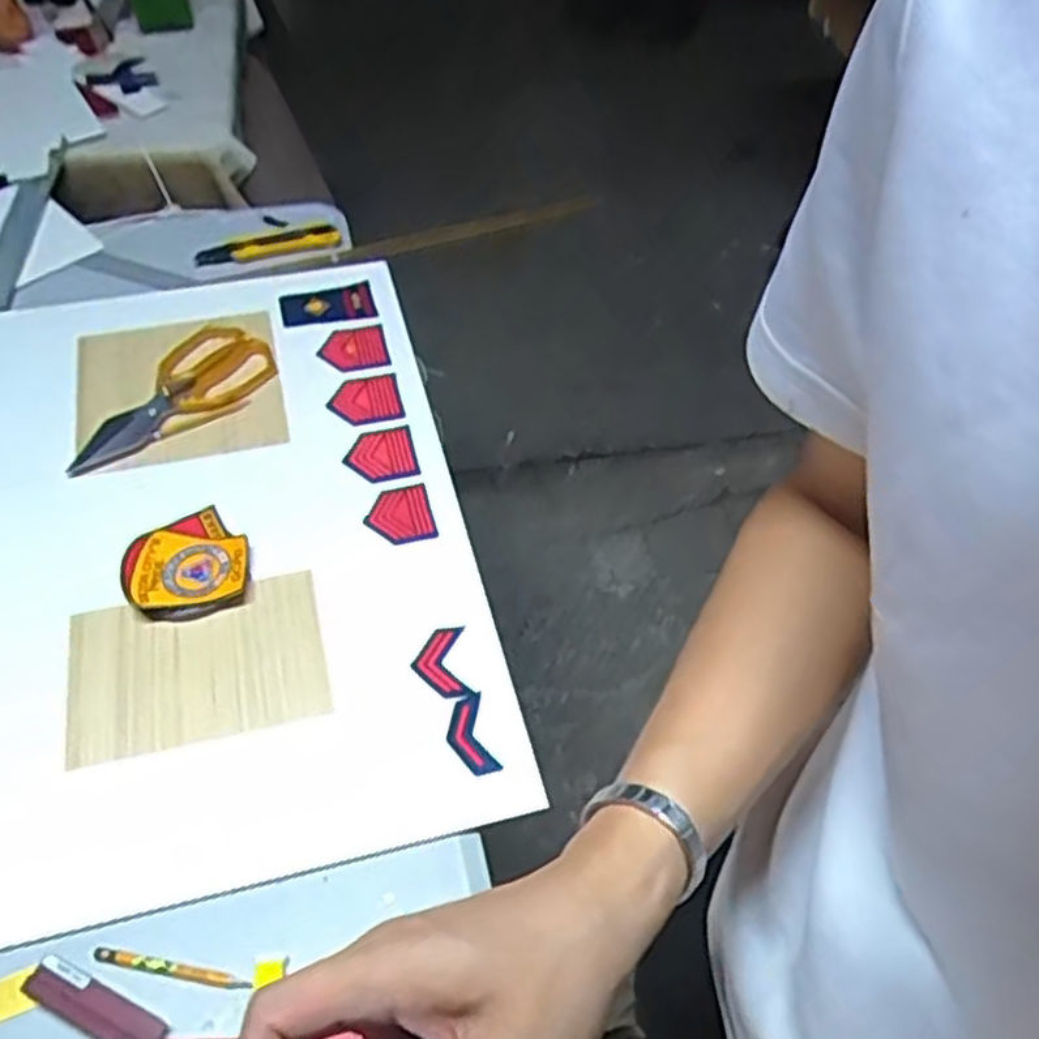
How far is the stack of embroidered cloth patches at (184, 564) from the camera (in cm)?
76.7
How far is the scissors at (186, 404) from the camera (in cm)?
89.0
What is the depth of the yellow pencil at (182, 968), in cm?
58.8
